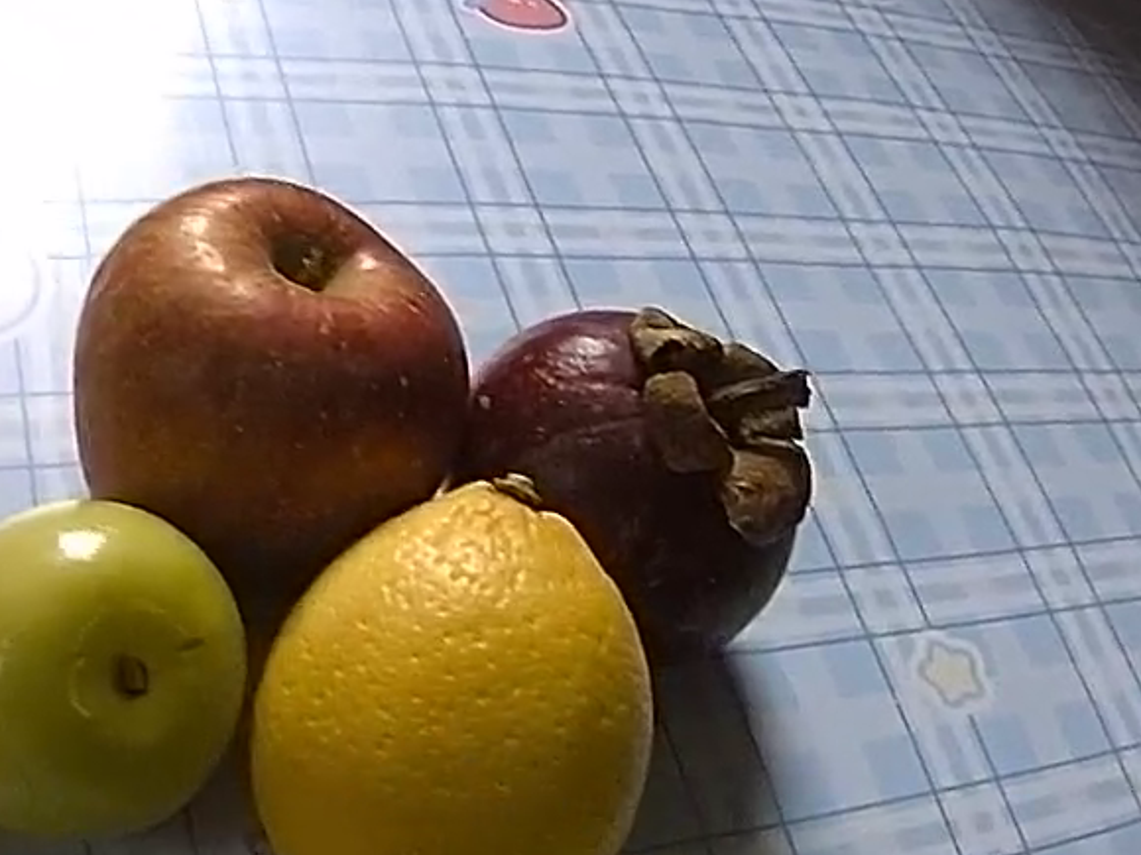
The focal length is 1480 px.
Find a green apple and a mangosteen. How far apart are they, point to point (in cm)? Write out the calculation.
Green apple: pixel (79, 669), depth ≈ 18.3 cm
Mangosteen: pixel (660, 462), depth ≈ 22.0 cm
Gap in the image plane ≈ 8.3 cm
Depth gap = 22.0 - 18.3 = 3.7 cm
Distance = √(gap in the image plane² + depth gap²) = √(8.3² + 3.7²) = 9.1 cm
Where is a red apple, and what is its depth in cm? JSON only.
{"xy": [270, 388], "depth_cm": 20.3}
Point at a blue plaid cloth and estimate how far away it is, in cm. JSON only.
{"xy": [1092, 325], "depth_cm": 36.8}
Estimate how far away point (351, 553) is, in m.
0.201
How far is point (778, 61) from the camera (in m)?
0.392
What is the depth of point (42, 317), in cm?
26.5
